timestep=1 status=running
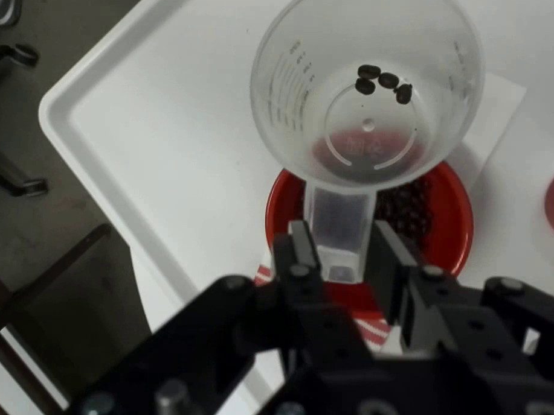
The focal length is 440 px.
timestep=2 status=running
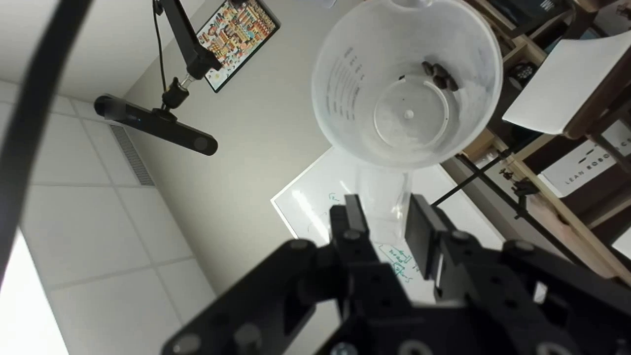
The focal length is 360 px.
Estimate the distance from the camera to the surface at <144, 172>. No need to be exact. It's roughly 117 inches from the lens.
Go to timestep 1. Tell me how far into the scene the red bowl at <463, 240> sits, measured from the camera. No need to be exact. 15 inches from the camera.
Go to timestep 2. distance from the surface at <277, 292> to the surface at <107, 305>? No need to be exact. Around 91 inches, point to point.
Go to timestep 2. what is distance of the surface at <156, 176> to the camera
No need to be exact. I'd estimate 122 inches.
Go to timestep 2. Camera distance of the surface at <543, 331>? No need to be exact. Roughly 3 inches from the viewpoint.
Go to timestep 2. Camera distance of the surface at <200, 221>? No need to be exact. Close to 115 inches.
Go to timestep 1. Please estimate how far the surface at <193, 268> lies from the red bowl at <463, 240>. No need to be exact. It's about 11 inches.
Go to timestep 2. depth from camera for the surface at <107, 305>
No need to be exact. 79 inches, roughly.
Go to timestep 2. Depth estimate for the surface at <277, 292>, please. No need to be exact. I'd say 4 inches.
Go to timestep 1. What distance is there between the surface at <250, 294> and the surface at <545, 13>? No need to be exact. 15 inches or so.
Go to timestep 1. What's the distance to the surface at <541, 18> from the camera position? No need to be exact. That's 15 inches.
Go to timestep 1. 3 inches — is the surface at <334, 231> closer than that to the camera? no
